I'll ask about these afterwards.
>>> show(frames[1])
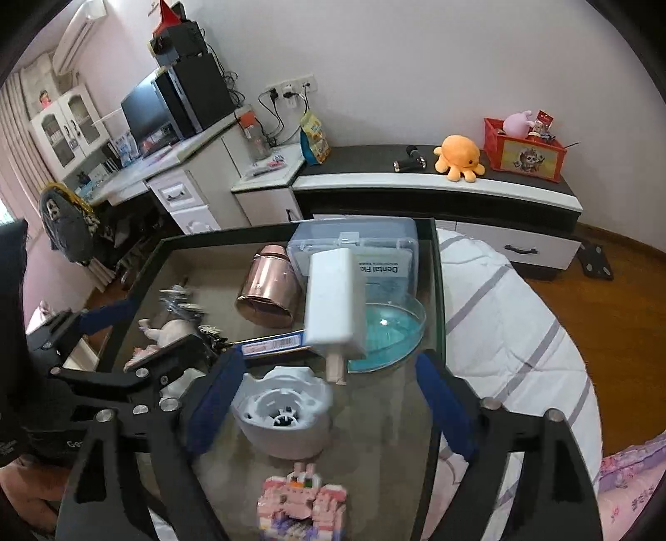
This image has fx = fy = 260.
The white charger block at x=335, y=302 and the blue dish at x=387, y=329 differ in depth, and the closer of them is the white charger block.
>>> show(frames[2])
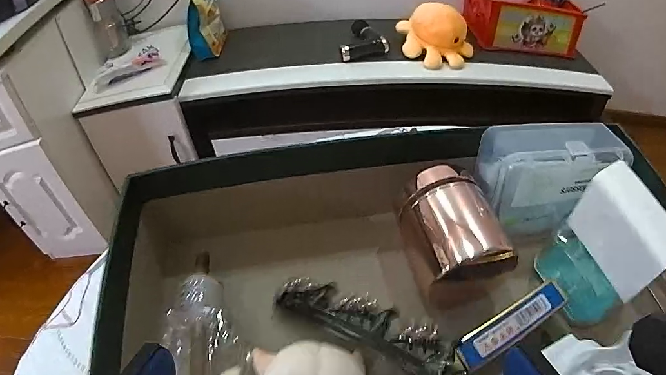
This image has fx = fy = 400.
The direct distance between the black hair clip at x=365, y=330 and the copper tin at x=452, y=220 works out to 60 mm.
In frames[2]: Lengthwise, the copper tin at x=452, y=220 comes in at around 57 mm.
